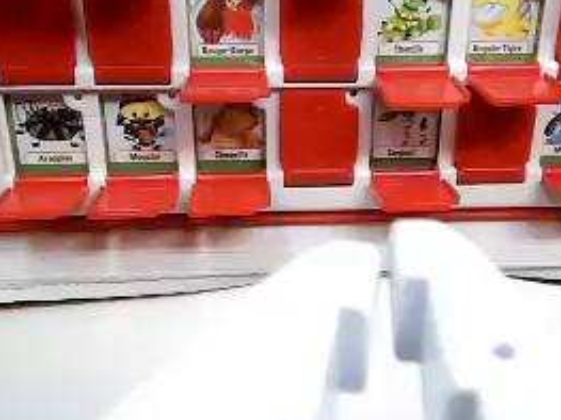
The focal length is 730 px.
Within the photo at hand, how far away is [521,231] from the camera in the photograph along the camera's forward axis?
28.4cm

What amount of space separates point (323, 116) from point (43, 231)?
0.113 metres

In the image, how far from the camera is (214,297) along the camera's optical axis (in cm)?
28.8

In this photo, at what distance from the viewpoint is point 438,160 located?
0.888 feet

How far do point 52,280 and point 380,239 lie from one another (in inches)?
4.88

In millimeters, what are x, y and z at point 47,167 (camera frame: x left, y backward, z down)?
(84, -270, -16)

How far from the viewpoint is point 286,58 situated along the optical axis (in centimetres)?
25.2

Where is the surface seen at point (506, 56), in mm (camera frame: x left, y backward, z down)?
(-80, -257, -55)

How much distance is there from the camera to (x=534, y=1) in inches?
9.76

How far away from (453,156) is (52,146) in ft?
0.479

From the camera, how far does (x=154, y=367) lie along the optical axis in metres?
0.279

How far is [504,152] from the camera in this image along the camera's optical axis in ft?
0.882

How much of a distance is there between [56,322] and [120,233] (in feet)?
0.135

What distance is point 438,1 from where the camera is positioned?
9.74 inches

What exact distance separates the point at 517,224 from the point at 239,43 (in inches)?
5.03

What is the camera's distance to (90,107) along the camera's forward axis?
0.843 ft

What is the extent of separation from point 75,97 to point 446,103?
126 mm

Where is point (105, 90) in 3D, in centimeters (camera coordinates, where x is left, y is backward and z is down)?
(6.0, -25.3, -4.1)
